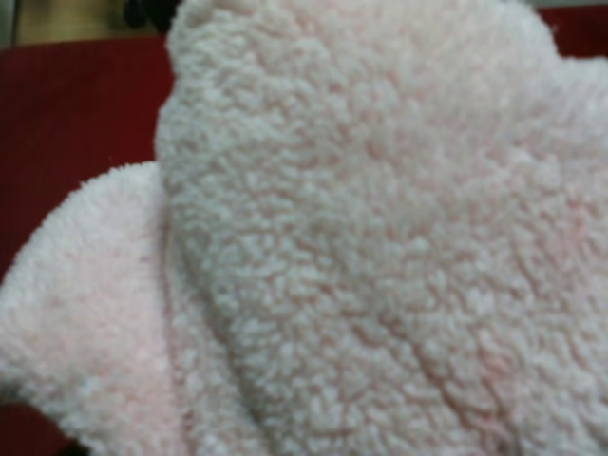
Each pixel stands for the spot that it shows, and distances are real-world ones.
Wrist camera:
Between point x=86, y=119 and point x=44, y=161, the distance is 40 mm.
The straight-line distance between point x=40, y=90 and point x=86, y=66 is 36 mm.
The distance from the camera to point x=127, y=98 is 408 mm.
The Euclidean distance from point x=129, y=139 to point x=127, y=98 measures 33 mm.
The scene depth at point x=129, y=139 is 395 mm.
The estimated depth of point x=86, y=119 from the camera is 401 mm.
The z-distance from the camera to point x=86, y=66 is 418 mm.
